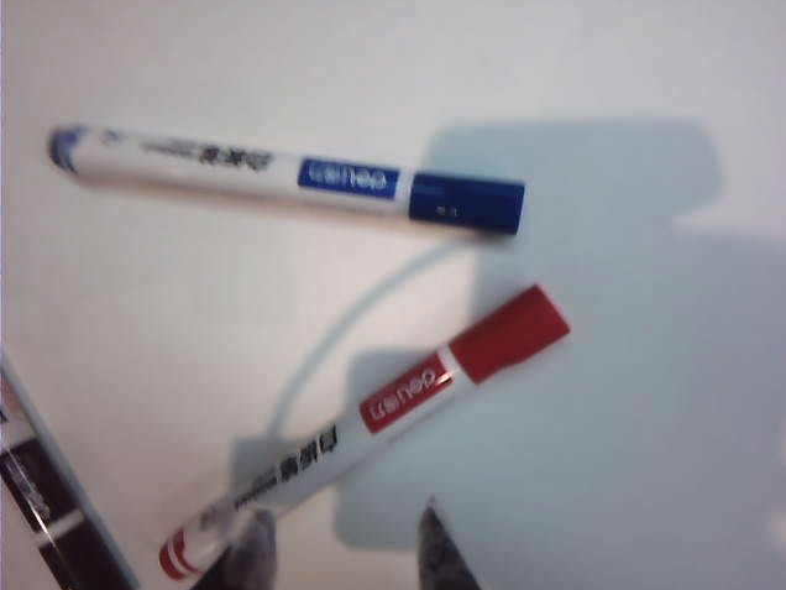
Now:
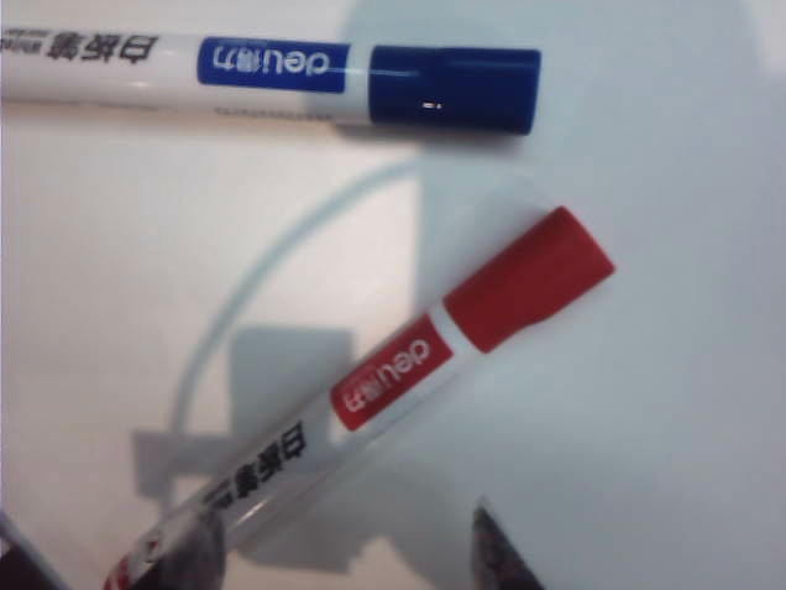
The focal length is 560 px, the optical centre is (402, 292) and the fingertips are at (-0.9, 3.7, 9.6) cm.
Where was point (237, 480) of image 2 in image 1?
[282, 468]
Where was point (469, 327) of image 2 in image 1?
[466, 363]
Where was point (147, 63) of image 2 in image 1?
[265, 173]
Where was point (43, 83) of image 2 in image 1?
[192, 180]
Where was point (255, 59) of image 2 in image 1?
[337, 175]
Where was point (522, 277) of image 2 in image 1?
[505, 331]
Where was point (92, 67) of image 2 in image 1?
[228, 172]
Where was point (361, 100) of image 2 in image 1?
[404, 206]
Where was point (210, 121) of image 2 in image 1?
[304, 211]
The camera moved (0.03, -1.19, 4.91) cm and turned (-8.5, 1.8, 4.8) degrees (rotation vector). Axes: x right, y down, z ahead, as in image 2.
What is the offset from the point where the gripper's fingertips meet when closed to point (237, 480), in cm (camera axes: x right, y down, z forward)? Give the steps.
In image 1: (282, 468)
Lens distortion: small
Without the rotation = (282, 468) rotated by (8.5, -1.8, -4.8) degrees = (279, 391)
Disparity in y = 391 - 480 = -89 px
Pixels from centre = 391 - 292 = 99 px
Depth = (focal length * move down - pixels from centre * move ahead) / disparity = (560 * (-1.19) - 99 * 4.91) / (-89) = (-666.4 - 486.09) / (-89) = -1152.49 / (-89) = 12.9 cm
Right of the camera = (x - centre x) * depth / focal length = (237 - 402) * 12.9 / 560 = -3.8 cm
Down from the camera = (y - centre y) * depth / focal length = (480 - 292) * 12.9 / 560 = 4.3 cm
From the fingertips = (right, down, depth) - fingertips = (-3.8, 4.3, 12.9) - (-0.9, 3.7, 9.6) = (-2.9, 0.6, 3.3) cm
Is that point where the fingertips would close? no
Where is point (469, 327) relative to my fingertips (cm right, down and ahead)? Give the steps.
In image 1: (466, 363)
Lens distortion: small
Without the rotation = (466, 363) rotated by (8.5, -1.8, -4.8) degrees = (450, 275)
Disparity in y = 275 - 327 = -52 px
Pixels from centre = 275 - 292 = -17 px
Depth = (focal length * move down - pixels from centre * move ahead) / disparity = (560 * (-1.19) - (-17) * 4.91) / (-52) = (-666.4 - (-83.47)) / (-52) = -582.93 / (-52) = 11.2 cm
Right of the camera = (x - centre x) * depth / focal length = (469 - 402) * 11.2 / 560 = 1.3 cm
Down from the camera = (y - centre y) * depth / focal length = (327 - 292) * 11.2 / 560 = 0.7 cm
From the fingertips = (right, down, depth) - fingertips = (1.3, 0.7, 11.2) - (-0.9, 3.7, 9.6) = (2.2, -3.0, 1.6) cm
Is that point where the fingertips would close? no
